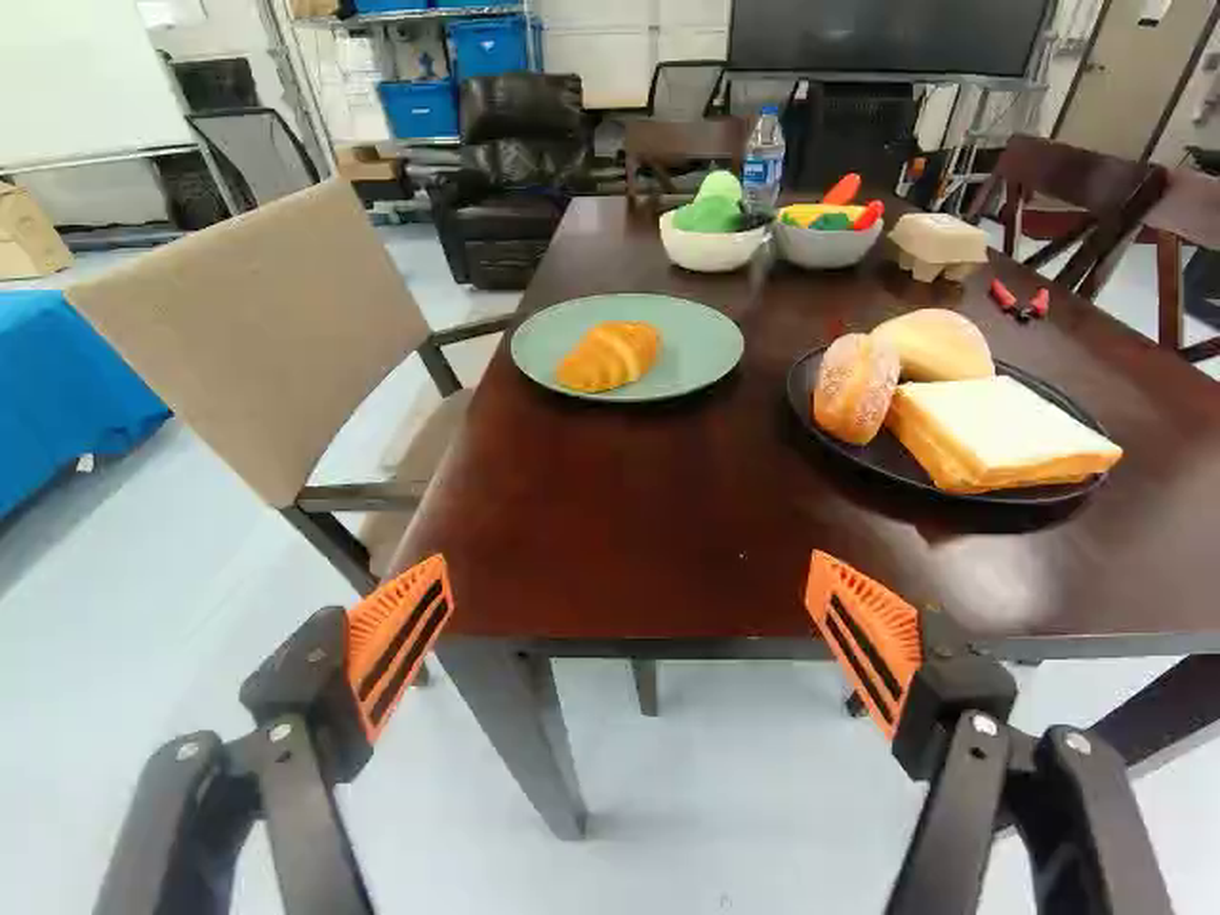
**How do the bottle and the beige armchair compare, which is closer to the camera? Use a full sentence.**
Of the bottle and the beige armchair, the camera is closer to the beige armchair.

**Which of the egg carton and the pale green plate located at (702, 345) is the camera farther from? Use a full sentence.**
Between the egg carton and the pale green plate located at (702, 345), the object deeper in the scene is the egg carton.

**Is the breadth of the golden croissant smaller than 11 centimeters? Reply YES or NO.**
YES

